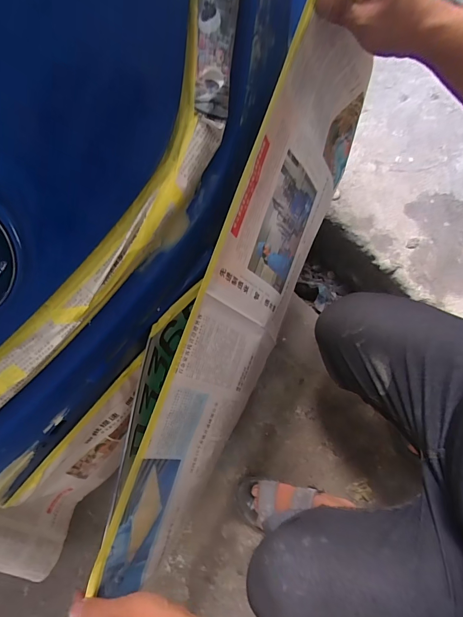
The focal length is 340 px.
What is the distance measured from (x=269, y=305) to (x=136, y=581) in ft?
1.245

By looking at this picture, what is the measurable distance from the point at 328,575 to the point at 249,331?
278mm

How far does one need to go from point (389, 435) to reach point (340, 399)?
5.35 inches

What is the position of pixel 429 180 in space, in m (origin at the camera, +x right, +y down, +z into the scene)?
(0.544, -0.336, 1.052)

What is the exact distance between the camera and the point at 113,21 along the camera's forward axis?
1.245 feet

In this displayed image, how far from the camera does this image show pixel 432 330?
0.511 m

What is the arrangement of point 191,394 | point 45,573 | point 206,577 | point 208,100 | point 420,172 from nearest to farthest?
point 208,100 < point 191,394 < point 45,573 < point 206,577 < point 420,172

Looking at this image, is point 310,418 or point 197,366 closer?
point 197,366

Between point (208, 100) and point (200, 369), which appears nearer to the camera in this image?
point (208, 100)

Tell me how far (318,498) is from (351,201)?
30.75 inches

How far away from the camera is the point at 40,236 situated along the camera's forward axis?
1.783 feet

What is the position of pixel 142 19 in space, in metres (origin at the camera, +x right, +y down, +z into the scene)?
(-0.089, -0.270, 0.373)

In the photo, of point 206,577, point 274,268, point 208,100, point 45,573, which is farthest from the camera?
point 206,577

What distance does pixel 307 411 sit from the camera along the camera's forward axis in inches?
30.90

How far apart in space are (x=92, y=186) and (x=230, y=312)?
29.6 cm

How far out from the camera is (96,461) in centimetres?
52.4

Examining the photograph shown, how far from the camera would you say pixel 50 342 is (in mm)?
296

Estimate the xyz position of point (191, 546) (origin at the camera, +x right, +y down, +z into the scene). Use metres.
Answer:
(-0.088, 0.522, 0.665)

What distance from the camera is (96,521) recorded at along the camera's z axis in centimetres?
68.2

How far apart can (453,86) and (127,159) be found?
392 mm

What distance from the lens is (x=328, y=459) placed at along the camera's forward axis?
0.742 meters

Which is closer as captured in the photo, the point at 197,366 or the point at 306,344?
the point at 197,366

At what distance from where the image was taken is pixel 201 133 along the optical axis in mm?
351
